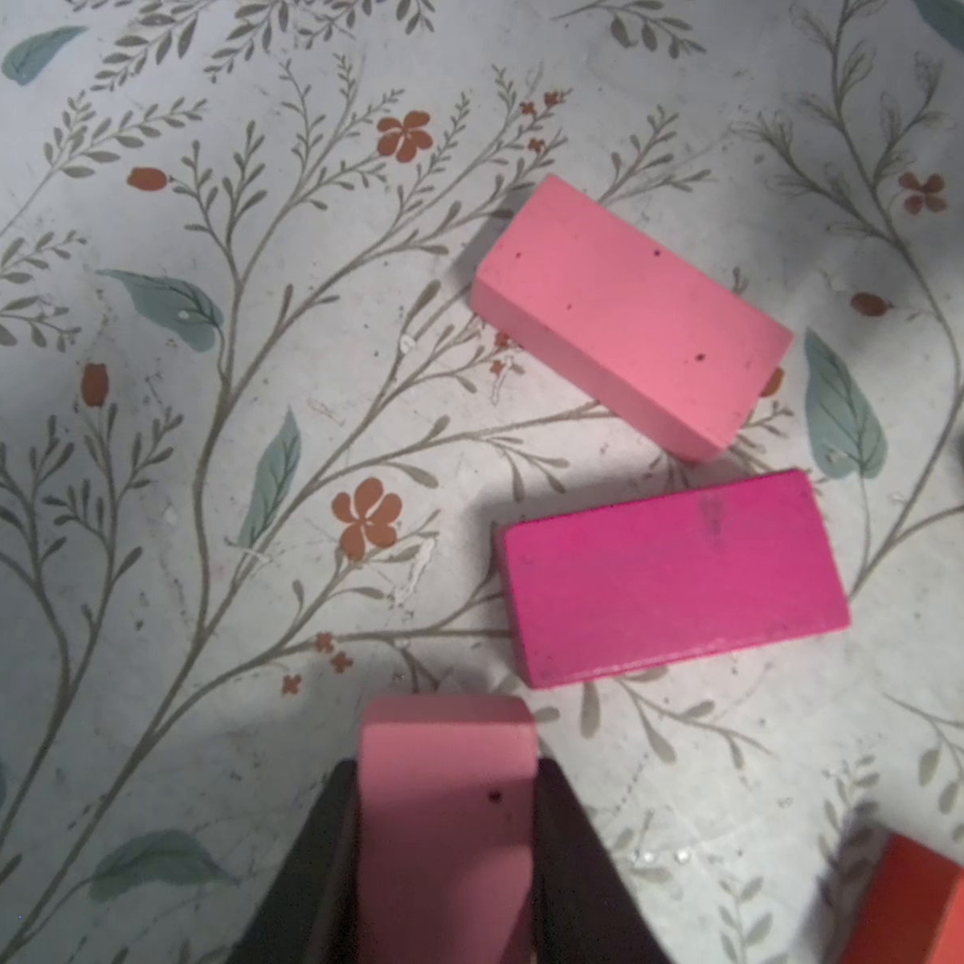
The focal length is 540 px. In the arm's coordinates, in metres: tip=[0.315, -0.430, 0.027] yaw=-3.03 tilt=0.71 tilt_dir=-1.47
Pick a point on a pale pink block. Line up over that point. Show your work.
Pale pink block: at (447, 833)
Going straight down, the gripper lands at: (440, 786)
Offset right in the picture: about 0.001 m
Offset up in the picture: about -0.002 m
Picture right, in the arm's axes = (cos(yaw), sin(yaw)) = (cos(-3.03), sin(-3.03)) = (-0.994, -0.111)
Picture up, in the arm's axes = (-sin(yaw), cos(yaw)) = (0.111, -0.994)
Move = offset right * picture right + offset up * picture up = 0.001 * (-0.994, -0.111) + (-0.002) * (0.111, -0.994) = (-0.001, 0.002) m
Goal = tip + move = (0.315, -0.430) + (-0.001, 0.002) = (0.314, -0.428) m
Distance to move = sqrt((-0.001)^2 + 0.002^2) = 0.002 m
Already lined up (within 0.02 m)? 0.002 < 0.02, so yes
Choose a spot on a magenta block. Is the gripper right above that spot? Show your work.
Magenta block: at (671, 576)
Going straight down, the gripper lands at: (440, 786)
Offset right in the picture: about 0.043 m
Offset up in the picture: about 0.033 m
Picture right, in the arm's axes = (cos(yaw), sin(yaw)) = (cos(-3.03), sin(-3.03)) = (-0.994, -0.111)
Picture up, in the arm's axes = (-sin(yaw), cos(yaw)) = (0.111, -0.994)
Move = offset right * picture right + offset up * picture up = 0.043 * (-0.994, -0.111) + 0.033 * (0.111, -0.994) = (-0.039, -0.038) m
Goal = tip + move = (0.315, -0.430) + (-0.039, -0.038) = (0.276, -0.468) m
Distance to move = sqrt((-0.039)^2 + (-0.038)^2) = 0.054 m
Lined up (within 0.02 m)? 0.054 >= 0.02, so no
